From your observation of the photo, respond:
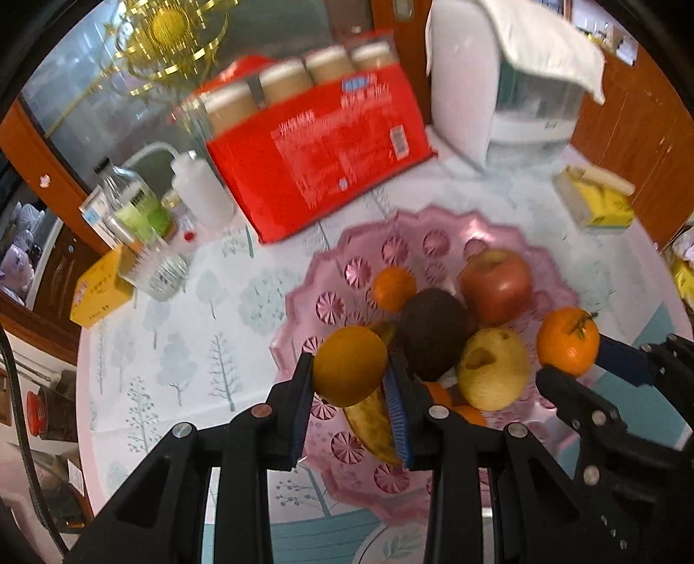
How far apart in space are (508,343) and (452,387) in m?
0.07

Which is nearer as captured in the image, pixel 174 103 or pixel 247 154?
pixel 247 154

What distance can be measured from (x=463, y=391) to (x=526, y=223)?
25.7 cm

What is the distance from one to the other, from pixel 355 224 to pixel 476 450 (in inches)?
12.15

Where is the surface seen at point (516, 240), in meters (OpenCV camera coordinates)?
(0.167, -0.052, 0.218)

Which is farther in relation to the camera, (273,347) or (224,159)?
(224,159)

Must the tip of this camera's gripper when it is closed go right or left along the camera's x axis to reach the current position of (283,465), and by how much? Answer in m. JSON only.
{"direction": "left", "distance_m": 0.018}

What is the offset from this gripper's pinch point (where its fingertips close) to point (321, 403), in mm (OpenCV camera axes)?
(-19, 53, 71)

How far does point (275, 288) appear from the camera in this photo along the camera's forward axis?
0.31 meters

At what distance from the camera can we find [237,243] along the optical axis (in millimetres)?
357

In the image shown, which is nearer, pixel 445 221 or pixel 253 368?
pixel 445 221

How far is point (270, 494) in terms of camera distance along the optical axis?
8.11 inches

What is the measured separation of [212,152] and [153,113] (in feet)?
0.80

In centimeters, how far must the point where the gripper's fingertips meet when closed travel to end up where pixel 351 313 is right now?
12.2

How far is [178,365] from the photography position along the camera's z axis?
0.934 ft

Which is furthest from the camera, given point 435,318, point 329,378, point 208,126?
point 208,126

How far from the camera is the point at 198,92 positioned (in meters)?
0.20

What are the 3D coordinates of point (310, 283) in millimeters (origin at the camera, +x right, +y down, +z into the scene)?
(-31, -10, 232)

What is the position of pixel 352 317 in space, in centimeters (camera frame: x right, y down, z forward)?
(0.7, 2.2, 25.1)

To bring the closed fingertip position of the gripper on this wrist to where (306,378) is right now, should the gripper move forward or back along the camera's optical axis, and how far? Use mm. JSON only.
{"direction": "back", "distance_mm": 31}

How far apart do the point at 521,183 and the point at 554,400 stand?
379mm

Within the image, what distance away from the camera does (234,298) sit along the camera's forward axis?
1.035 feet

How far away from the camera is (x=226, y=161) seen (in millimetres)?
240

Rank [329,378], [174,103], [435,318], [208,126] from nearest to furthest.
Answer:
[329,378] → [435,318] → [208,126] → [174,103]

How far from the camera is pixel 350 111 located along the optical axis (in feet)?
0.85

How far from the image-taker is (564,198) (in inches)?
11.75

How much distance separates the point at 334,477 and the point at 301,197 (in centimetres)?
28.2
